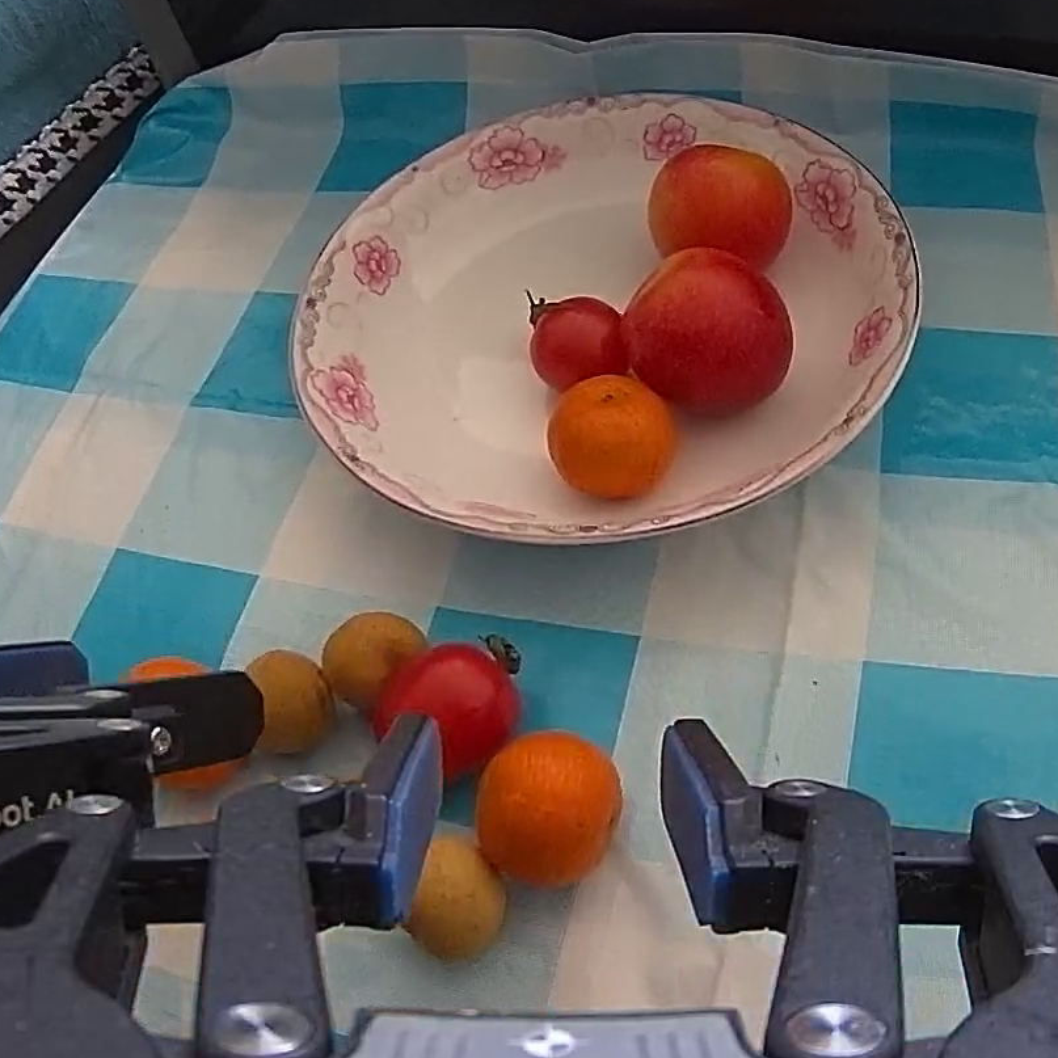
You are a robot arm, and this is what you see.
Question: Moving the small orange located at [614, 434] horizontally to reach the white floral plate located at [409, 333]: right or left?
Answer: Left

Question: Hey, can you tell me if the small orange located at [614, 434] is wider than 20 mm? (Y/N)
Answer: Y

Question: If someone slid the cherry tomato located at [460, 688] over to the white floral plate located at [409, 333], would it travel up or down in the frame?
Answer: Up

